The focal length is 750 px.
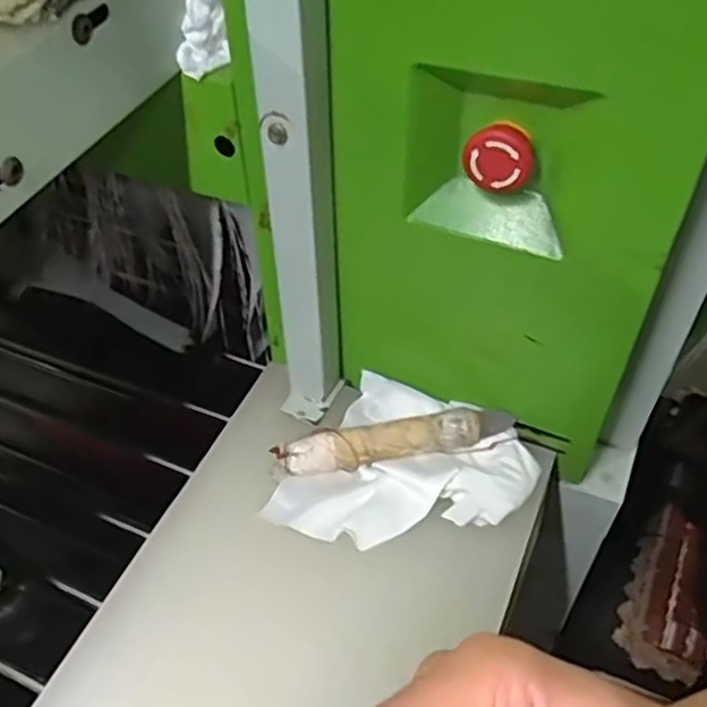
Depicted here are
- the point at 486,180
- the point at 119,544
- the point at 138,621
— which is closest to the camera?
the point at 486,180

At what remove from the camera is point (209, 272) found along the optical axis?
1.984ft

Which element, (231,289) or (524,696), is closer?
(524,696)

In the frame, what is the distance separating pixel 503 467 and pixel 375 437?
3.57 inches

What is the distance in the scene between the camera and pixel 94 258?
62.5 cm

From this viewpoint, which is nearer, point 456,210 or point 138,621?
point 456,210

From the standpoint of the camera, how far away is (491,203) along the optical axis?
1.473 feet

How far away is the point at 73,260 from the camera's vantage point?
65.8 centimetres

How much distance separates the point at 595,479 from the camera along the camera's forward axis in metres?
0.573

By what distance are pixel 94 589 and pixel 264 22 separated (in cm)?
41.1

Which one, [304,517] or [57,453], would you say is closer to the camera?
[304,517]

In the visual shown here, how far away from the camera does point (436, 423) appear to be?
0.538 metres

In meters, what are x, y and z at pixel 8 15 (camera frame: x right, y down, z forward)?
(-0.150, -0.146, 0.325)

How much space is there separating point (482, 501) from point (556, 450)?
8.5 centimetres

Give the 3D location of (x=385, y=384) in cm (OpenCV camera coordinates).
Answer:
(2.4, 2.4, 56.3)

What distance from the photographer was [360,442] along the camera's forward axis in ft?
1.744

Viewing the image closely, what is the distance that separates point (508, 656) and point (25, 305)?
56.3 cm

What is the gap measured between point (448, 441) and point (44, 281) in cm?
38.4

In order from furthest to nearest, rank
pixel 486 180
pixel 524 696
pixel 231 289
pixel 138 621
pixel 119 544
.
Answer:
1. pixel 231 289
2. pixel 119 544
3. pixel 138 621
4. pixel 486 180
5. pixel 524 696

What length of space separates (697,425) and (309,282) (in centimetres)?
52.5

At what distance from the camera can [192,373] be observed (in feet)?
2.188

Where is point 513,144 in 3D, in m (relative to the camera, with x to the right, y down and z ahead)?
(0.084, -0.110, 0.409)

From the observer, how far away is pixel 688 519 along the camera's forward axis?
75.7 cm
